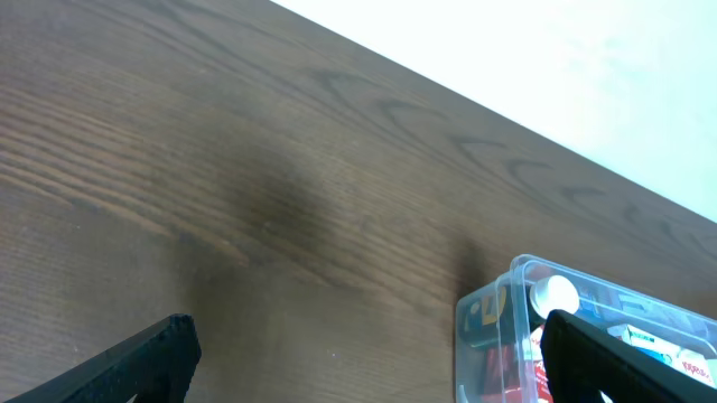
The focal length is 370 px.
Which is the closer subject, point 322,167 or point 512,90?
point 322,167

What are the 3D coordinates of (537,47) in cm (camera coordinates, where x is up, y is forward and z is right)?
(20.2, 47.0, 22.9)

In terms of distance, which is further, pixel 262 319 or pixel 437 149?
pixel 437 149

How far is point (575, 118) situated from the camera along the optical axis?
549mm

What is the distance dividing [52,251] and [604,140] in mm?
699

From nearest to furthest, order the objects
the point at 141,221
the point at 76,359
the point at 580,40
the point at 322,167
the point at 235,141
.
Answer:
1. the point at 76,359
2. the point at 141,221
3. the point at 235,141
4. the point at 322,167
5. the point at 580,40

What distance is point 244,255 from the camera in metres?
0.30

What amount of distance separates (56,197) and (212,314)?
5.70 inches

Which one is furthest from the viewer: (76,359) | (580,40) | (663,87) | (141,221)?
(663,87)

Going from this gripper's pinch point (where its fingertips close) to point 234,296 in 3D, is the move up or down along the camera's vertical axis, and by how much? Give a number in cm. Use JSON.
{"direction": "down", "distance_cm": 4.1}

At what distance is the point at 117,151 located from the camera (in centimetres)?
30.3

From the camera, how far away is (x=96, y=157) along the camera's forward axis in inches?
11.56

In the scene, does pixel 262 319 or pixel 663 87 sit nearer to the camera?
pixel 262 319

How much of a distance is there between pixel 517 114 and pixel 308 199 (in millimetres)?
382

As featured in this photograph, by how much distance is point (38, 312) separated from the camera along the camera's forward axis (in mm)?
233

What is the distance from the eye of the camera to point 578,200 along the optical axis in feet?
1.78

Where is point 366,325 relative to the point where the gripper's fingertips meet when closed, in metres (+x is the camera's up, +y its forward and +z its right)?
(-0.075, 0.225, 0.006)

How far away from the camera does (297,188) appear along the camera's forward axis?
0.36 metres

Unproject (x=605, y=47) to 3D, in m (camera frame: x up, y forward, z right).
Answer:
(0.197, 0.457, 0.310)

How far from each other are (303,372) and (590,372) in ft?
0.80

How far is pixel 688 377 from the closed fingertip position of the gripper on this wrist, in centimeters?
6.6

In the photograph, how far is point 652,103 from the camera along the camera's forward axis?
510mm

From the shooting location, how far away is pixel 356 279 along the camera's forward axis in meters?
0.34

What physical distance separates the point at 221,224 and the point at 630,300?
14.87 inches

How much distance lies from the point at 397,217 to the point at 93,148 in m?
0.28

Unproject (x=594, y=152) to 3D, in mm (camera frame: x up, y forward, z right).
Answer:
(82, 599, 386)

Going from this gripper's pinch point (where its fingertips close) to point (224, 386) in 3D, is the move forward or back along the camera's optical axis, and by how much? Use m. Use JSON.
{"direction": "forward", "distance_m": 0.160}
